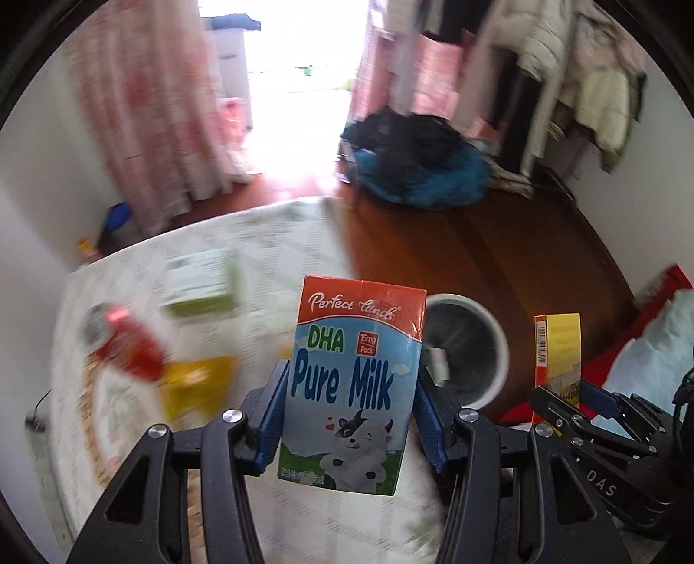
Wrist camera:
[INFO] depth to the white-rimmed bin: 54.6 cm
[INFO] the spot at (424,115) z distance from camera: 97.5 cm
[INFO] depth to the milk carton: 9.1 cm
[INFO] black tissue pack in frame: no
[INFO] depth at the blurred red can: 20.1 cm
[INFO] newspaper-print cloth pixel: no newspaper-print cloth visible
